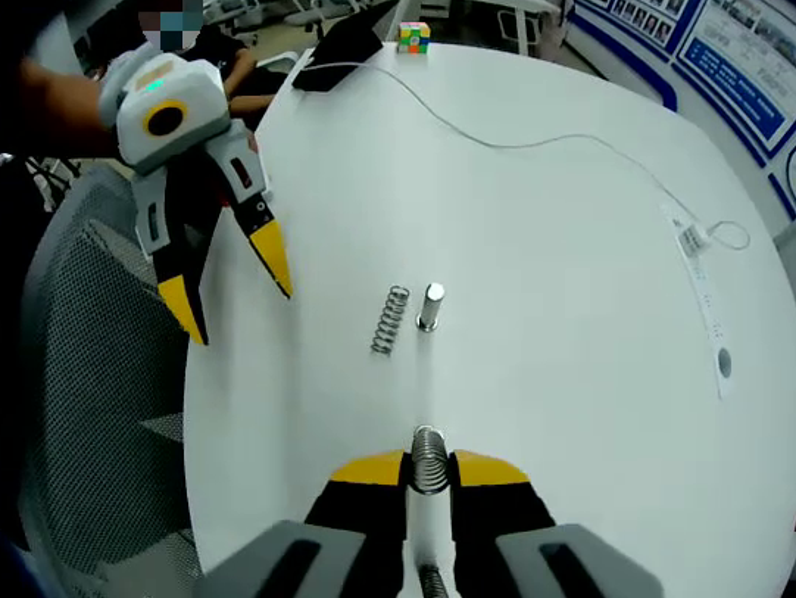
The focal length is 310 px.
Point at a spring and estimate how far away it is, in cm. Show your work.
Location: (398, 299)
Edges: (380, 352), (400, 287)
Size in the image = sqrt((400 - 380)**2 + (352 - 287)**2) = 68 px
Actual size ~ 5.3 cm
Distance from the camera = focal length * actual size / size in the image = 310 * 5.3 / 68 = 24.2 cm
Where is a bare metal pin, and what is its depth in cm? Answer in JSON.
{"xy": [427, 318], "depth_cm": 21.9}
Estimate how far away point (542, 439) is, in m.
0.21
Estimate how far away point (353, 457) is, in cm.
19.8
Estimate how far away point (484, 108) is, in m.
0.37
